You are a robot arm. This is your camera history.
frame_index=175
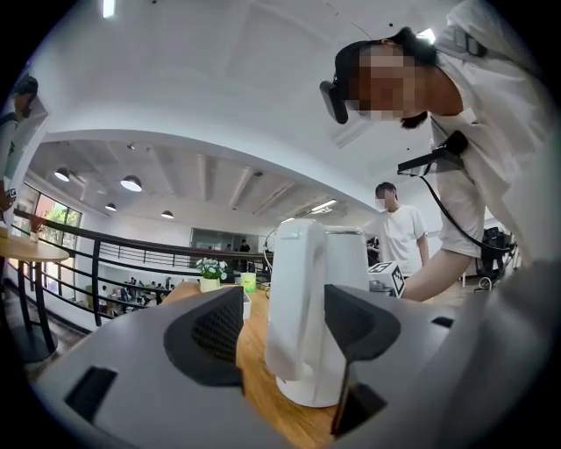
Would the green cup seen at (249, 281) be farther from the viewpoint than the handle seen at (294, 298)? Yes
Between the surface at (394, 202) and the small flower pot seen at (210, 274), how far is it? ~61.4 in
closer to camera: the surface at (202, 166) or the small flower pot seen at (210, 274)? The small flower pot seen at (210, 274)
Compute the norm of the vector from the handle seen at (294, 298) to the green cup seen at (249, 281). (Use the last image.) ~28.2 in
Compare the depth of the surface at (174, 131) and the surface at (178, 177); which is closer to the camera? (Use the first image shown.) The surface at (174, 131)
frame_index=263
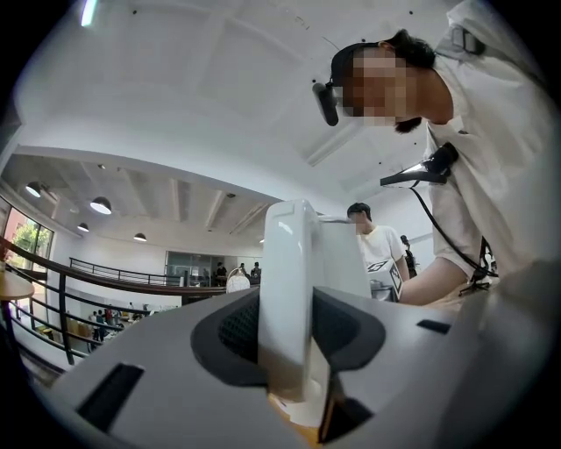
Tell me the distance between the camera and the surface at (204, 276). ~222.9 in
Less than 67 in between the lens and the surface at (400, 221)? No
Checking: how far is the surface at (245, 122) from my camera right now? ~79.3 in
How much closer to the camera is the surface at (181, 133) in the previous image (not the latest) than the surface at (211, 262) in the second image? 193.8 in
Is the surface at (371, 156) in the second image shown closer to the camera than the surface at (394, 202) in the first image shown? No
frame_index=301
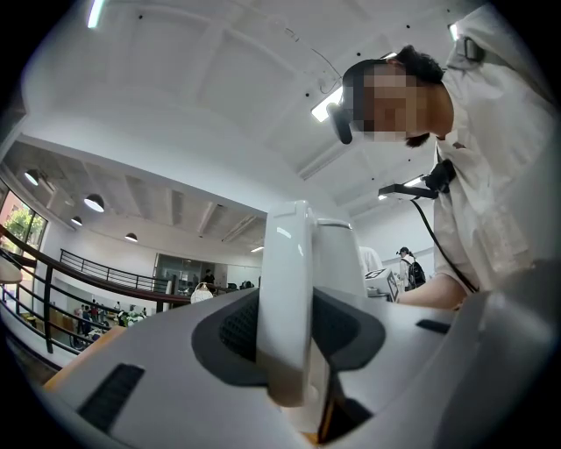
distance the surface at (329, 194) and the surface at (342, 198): ~19.7 in
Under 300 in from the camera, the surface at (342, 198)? Yes
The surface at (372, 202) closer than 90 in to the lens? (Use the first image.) No
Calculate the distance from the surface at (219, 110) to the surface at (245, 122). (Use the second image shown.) ~20.3 in
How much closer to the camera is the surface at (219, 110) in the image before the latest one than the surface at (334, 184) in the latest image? 61.2 in
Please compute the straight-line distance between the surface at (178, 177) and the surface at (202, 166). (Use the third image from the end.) ~60.5 in
